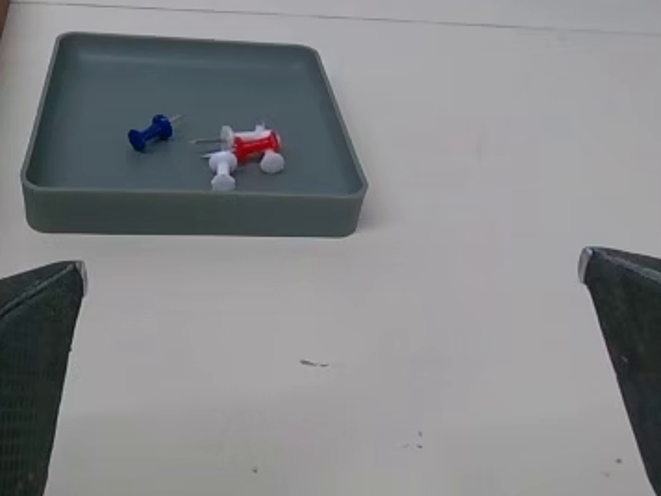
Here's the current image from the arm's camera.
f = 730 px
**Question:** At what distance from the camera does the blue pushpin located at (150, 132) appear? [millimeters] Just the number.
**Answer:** 215

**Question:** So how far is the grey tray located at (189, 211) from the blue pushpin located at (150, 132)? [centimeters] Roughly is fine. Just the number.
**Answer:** 4

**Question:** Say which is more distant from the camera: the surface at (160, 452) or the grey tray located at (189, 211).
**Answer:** grey tray located at (189, 211)

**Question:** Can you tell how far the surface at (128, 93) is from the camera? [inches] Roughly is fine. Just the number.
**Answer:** 9

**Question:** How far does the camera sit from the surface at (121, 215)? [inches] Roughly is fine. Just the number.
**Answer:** 7

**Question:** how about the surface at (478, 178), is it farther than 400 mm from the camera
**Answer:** No.

